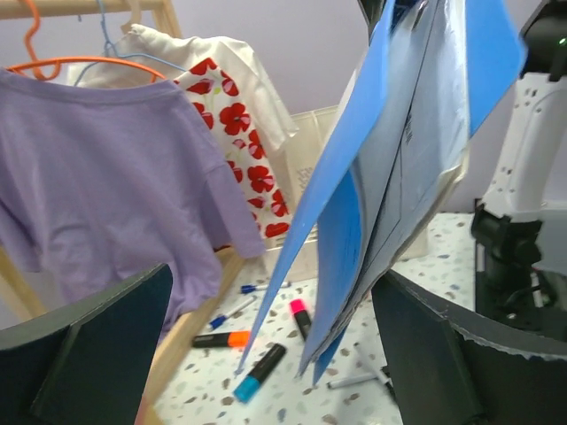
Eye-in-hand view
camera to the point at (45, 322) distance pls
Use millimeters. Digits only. 83
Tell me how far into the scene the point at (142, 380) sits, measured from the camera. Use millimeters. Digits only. 118
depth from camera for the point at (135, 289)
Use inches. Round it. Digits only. 4
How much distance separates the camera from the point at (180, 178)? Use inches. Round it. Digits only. 24
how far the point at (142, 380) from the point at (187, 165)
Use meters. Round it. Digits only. 0.52
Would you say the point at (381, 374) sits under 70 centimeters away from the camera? yes
